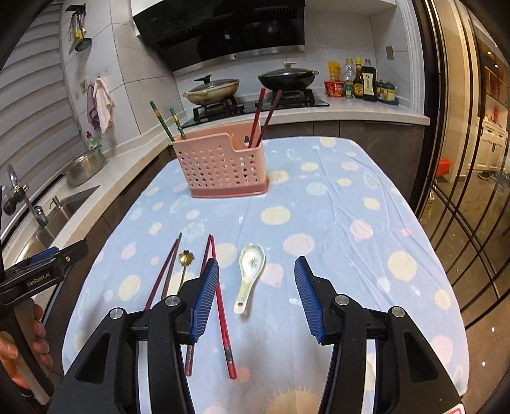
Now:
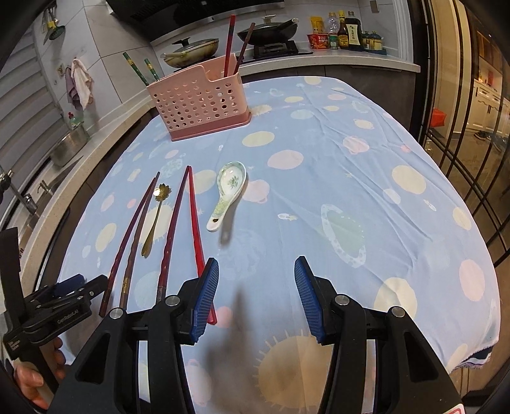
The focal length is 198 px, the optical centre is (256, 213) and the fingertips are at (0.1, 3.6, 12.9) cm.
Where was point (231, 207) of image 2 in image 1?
[251, 290]
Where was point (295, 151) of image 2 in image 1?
[307, 235]
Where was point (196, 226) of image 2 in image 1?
[220, 301]
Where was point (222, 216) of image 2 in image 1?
[245, 301]
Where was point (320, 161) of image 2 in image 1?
[329, 249]
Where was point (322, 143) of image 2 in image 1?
[332, 229]
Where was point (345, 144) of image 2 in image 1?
[352, 230]
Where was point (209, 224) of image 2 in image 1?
[235, 308]
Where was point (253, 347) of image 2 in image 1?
[263, 396]
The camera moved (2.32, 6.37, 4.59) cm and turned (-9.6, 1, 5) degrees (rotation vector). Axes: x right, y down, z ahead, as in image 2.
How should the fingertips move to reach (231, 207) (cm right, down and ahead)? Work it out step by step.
Same point in image 1: (251, 290)
Lens distortion: small
With the camera's turn undone = (251, 290) rotated by (9.6, -1, -5) degrees = (253, 254)
Disparity in y = 254 − 207 = 47 px
Pixels from centre = 254 − 213 = 41 px
Depth = (focal length × move down − pixels from centre × move ahead) ÷ disparity = (198 × 6.37 − 41 × 4.59) ÷ 47 = (1261.26 − 188.19) ÷ 47 = 1073.07 ÷ 47 = 22.8 cm
Right of the camera = (x − centre x) × depth ÷ focal length = (231 − 256) × 22.8 ÷ 198 = -2.9 cm
Down from the camera = (y − centre y) × depth ÷ focal length = (207 − 213) × 22.8 ÷ 198 = -0.7 cm
From the fingertips = (right, down, depth) − fingertips = (-2.9, -0.7, 22.8) − (0.1, 3.6, 12.9) = (-3.0, -4.3, 9.9) cm
Between the fingers? no
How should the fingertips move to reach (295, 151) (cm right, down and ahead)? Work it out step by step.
Same point in image 1: (307, 235)
Lens distortion: too large to triangulate
Estimated depth ≈ 26.6 cm
Right of the camera ≈ 5.4 cm
Down from the camera ≈ -8.8 cm
From the fingertips = (right, down, depth) − fingertips = (5.4, -8.8, 26.6) − (0.1, 3.6, 12.9) = (5.3, -12.4, 13.7) cm
Between the fingers? no
